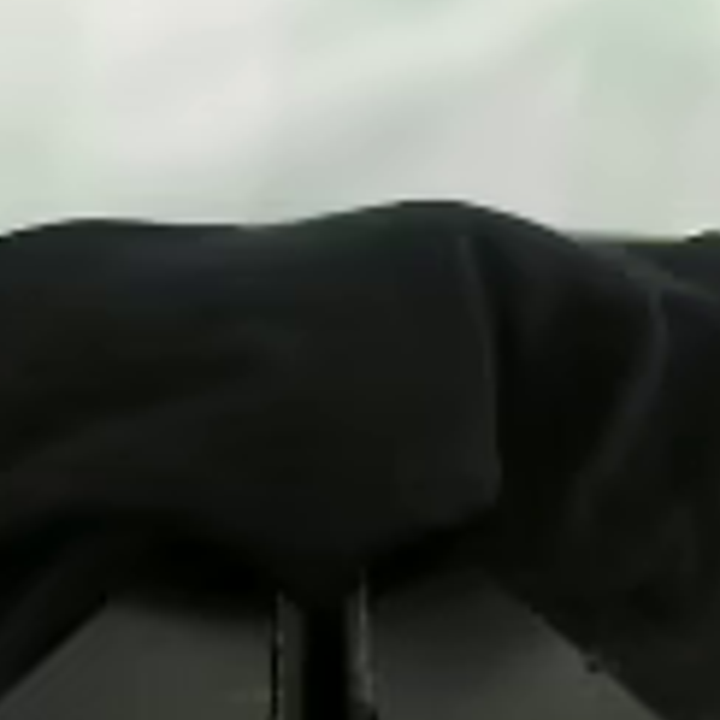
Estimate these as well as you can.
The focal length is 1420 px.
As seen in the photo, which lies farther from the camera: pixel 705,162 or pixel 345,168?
pixel 705,162
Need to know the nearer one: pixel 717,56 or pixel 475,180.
pixel 475,180
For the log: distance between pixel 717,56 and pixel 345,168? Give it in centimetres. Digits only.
11.6
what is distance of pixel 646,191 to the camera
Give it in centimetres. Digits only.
32.5
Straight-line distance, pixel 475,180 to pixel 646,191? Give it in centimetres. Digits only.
5.4
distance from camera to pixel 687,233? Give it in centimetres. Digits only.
33.6
